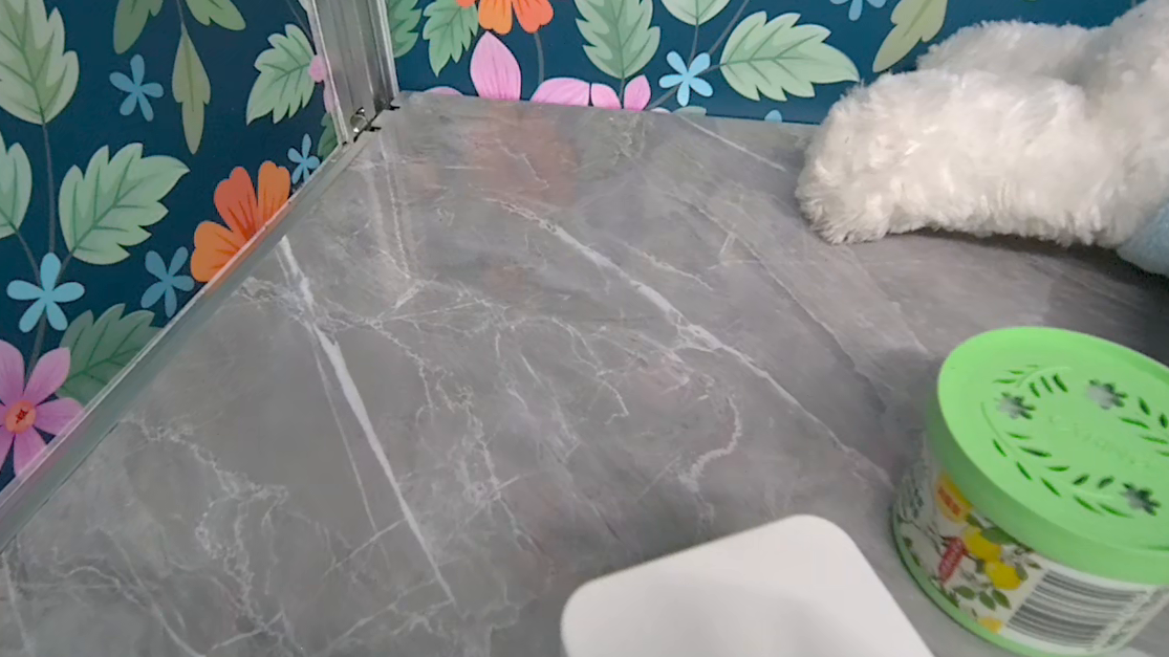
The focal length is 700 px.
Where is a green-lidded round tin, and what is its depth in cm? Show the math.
Location: (1084, 494)
Endpoints: (1028, 654), (1136, 353)
Size in the image = √((1136 − 1028)² + (654 − 353)²) = 320 px
Actual size ≈ 8.1 cm
Distance from the camera = focal length × actual size ÷ size in the image = 700 × 8.1 ÷ 320 = 17.7 cm
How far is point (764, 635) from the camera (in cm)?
14.2
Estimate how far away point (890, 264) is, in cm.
31.0
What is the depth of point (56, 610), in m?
0.22
